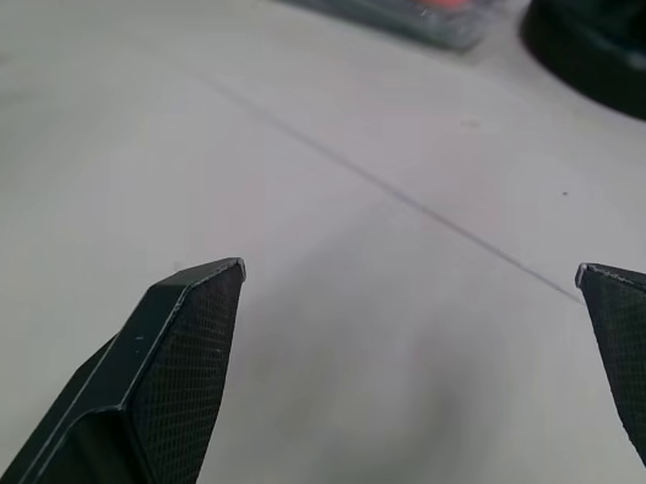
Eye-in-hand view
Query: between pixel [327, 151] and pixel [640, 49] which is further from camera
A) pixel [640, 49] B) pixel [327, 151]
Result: A
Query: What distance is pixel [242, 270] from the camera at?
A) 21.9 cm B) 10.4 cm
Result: B
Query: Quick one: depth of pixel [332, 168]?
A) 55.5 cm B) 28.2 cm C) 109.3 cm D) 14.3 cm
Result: B
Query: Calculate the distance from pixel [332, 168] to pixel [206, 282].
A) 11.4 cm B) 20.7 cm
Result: B
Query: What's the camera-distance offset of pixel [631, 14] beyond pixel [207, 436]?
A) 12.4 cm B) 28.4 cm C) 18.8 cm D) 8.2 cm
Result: B
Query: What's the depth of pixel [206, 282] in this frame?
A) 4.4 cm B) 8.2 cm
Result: B
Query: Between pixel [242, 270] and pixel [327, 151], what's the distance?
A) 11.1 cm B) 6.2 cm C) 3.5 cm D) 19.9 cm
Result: D
